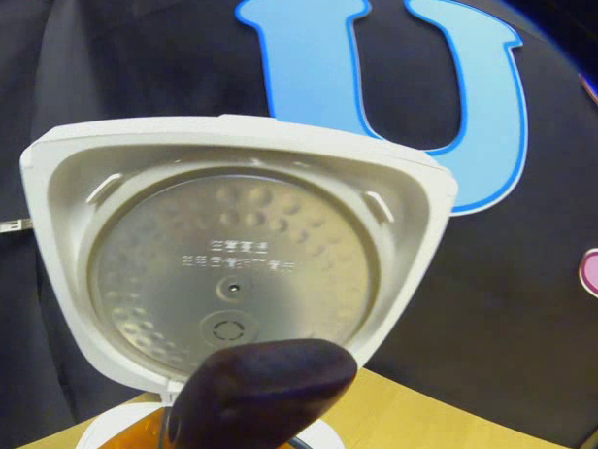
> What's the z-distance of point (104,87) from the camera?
15.3 inches.
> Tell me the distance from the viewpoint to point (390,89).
10.6 inches.
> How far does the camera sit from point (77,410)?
18.7 inches.
